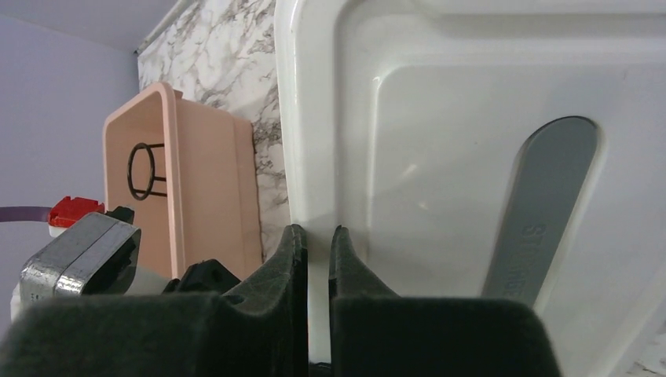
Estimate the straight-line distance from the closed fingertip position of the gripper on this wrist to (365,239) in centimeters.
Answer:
2.0

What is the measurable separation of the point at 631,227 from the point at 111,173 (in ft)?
1.89

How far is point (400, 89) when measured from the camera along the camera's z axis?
126mm

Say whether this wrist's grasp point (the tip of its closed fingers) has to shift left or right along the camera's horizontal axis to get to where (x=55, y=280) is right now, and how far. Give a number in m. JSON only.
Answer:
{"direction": "left", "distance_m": 0.100}

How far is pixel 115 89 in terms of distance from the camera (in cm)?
79.7

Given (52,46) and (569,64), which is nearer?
(569,64)

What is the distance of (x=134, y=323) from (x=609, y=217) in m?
0.20

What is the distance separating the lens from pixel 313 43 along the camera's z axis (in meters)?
0.11

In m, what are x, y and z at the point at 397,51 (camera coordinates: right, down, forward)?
(0.022, -0.050, 0.121)

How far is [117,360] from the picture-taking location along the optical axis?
1.18 inches

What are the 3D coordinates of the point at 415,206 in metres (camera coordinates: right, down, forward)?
(0.035, 0.007, 0.149)

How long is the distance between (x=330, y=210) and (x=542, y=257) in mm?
113

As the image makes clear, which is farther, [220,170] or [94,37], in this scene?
[94,37]

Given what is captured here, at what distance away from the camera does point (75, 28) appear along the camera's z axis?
0.73 m

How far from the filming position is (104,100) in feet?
2.54

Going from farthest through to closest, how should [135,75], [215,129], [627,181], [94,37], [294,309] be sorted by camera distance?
1. [135,75]
2. [94,37]
3. [215,129]
4. [627,181]
5. [294,309]

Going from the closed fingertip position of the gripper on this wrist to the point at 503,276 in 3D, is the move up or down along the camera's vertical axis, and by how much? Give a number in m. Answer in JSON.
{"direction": "down", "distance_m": 0.025}

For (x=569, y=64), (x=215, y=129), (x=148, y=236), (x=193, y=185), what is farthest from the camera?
(x=148, y=236)

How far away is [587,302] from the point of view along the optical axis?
18.6 cm

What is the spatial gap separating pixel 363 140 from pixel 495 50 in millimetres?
57

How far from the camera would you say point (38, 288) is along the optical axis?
0.411 ft

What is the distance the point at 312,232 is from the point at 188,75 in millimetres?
620

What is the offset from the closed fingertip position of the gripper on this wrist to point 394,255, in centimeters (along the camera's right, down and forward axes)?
(3.3, 1.2, 1.1)

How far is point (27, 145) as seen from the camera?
658 mm

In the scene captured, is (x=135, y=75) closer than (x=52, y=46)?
No

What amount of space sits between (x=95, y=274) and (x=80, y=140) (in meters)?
0.76

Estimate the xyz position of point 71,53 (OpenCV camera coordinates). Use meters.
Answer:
(-0.579, -0.301, 0.742)
